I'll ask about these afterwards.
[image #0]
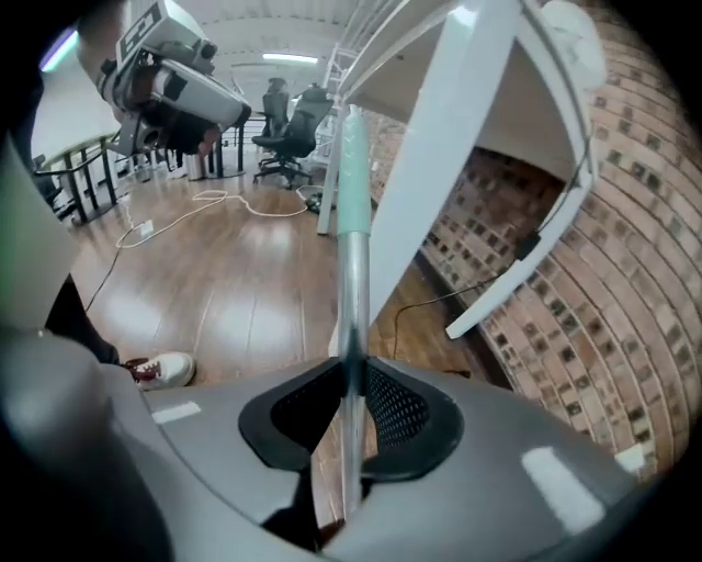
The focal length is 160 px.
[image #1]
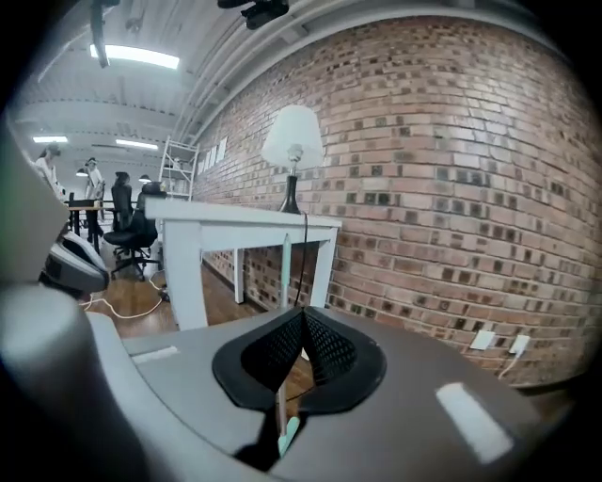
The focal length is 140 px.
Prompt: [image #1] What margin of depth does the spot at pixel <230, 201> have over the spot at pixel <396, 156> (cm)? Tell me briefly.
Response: Roughly 76.0 cm.

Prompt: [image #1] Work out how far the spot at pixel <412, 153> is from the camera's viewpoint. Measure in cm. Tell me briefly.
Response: Roughly 43.0 cm.

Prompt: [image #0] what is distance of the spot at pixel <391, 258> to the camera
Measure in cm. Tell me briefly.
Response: Roughly 20.3 cm from the viewpoint.

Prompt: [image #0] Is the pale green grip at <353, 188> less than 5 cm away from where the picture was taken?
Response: No.

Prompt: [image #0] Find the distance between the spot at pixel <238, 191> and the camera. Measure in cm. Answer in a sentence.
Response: The camera is 121.4 cm from the spot at pixel <238, 191>.

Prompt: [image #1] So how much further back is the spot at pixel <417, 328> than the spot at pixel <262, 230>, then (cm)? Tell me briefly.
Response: Around 14.3 cm deeper.

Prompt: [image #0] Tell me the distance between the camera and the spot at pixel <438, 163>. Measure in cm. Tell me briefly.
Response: Roughly 12.9 cm from the viewpoint.

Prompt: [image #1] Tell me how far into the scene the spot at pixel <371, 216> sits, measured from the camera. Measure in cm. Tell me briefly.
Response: Estimated at 55.1 cm.

